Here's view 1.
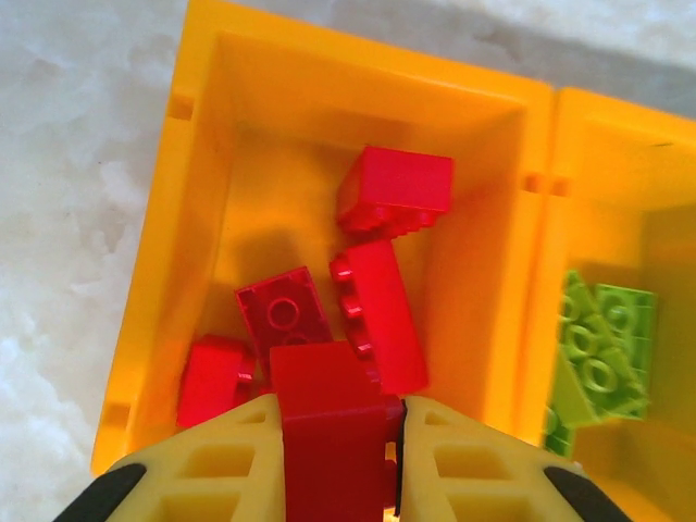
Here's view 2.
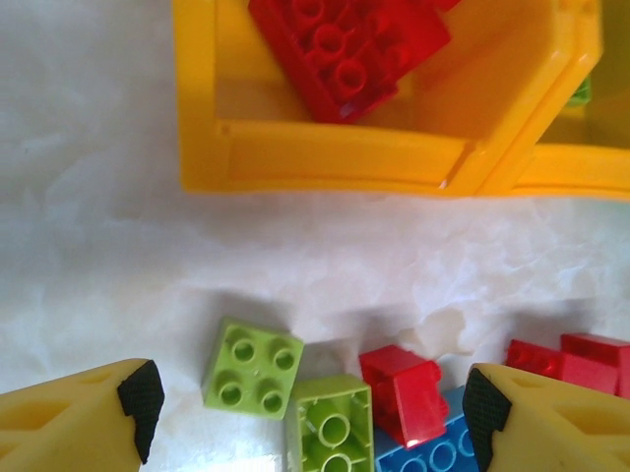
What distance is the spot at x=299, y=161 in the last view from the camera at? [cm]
The camera is 13.5 centimetres from the spot at x=299, y=161 in the last view.
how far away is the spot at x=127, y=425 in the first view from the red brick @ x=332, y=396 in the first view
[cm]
Close to 7.3 centimetres.
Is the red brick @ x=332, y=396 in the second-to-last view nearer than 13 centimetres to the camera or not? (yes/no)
Yes.
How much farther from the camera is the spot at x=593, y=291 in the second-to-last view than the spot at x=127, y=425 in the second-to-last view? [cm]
The gap is 10.4 centimetres.
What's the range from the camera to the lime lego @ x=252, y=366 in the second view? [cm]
It's 14.6 centimetres away.
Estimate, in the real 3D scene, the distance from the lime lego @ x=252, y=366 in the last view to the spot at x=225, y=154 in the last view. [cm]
Around 7.8 centimetres, point to point.
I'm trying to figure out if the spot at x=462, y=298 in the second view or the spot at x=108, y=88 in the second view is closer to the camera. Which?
The spot at x=108, y=88 in the second view is closest.
